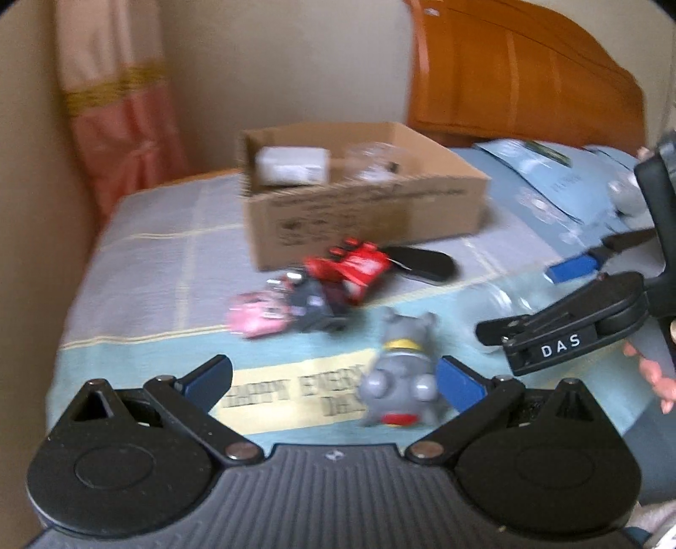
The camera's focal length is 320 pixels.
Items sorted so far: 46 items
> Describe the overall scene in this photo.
A bed with a patterned blue and grey cover holds several small items, seen from just behind a black gripper. A hand-held gripper also reaches in from the right, and a curtain hangs in the far left corner.
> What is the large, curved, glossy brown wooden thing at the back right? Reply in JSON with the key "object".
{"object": "headboard"}
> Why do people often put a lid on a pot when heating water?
A lid traps heat, so the water boils sooner.
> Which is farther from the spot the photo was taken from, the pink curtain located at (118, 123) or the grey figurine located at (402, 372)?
pink curtain
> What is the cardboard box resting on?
On the bed.
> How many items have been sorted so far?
So far, 46 items have been sorted.
